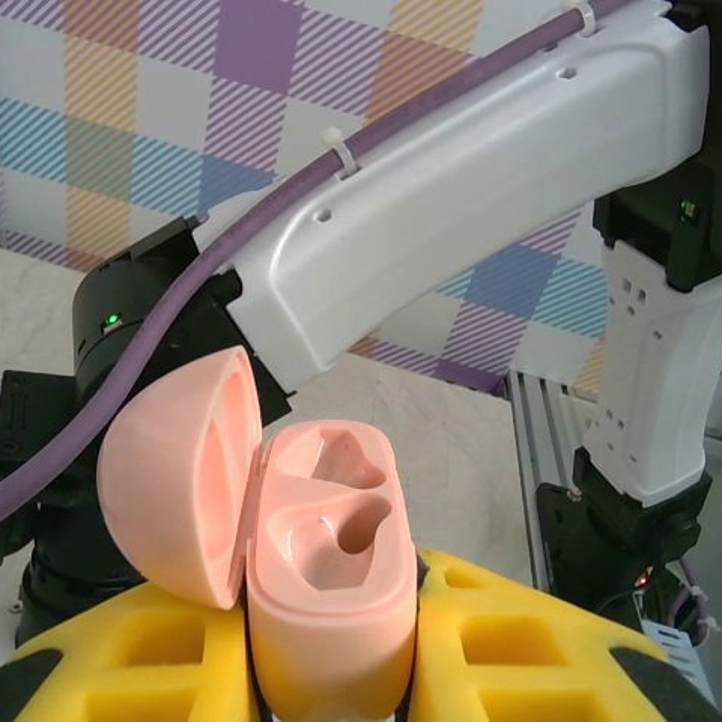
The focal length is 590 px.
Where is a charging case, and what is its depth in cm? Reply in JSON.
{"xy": [331, 603], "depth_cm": 6.1}
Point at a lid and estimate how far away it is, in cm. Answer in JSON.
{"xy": [181, 474], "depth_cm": 6.2}
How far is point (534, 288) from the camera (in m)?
0.715
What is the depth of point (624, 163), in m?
0.212
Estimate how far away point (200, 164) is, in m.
0.712
